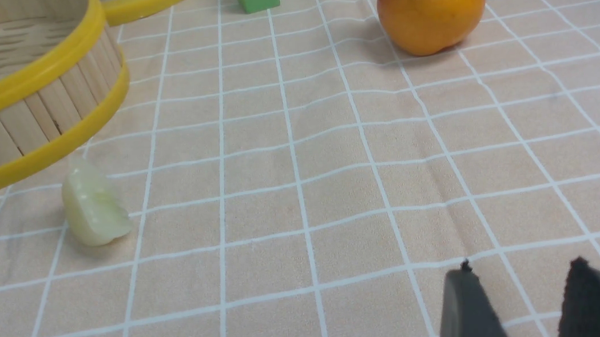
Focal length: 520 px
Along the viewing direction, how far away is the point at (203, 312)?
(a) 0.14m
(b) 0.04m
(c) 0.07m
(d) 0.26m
(d) 0.26m
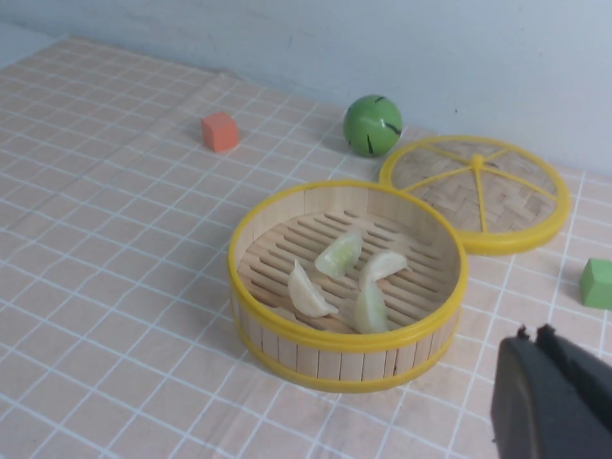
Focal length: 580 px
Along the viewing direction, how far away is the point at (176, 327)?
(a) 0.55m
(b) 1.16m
(a) 0.55m
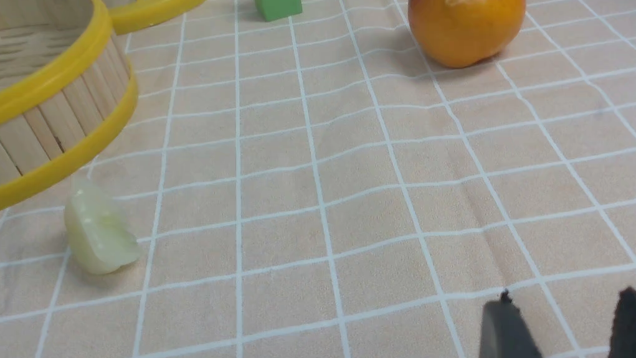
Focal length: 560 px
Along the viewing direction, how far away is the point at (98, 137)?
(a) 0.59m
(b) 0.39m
(b) 0.39m
